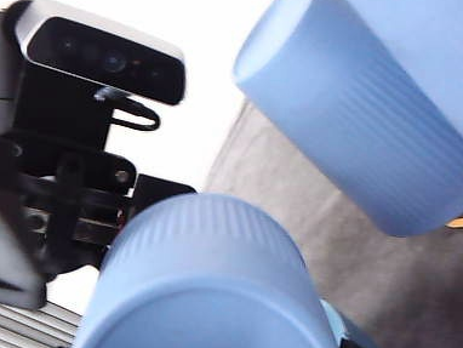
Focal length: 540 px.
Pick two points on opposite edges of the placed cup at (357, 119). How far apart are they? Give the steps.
True size: about 12.2 cm
Edge pixels: (266, 12), (444, 222)
Size in the image = sqrt((444 - 266)^2 + (222 - 12)^2) = 275 px
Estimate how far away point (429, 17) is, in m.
0.159
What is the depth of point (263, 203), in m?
0.580
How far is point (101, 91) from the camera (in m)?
0.251
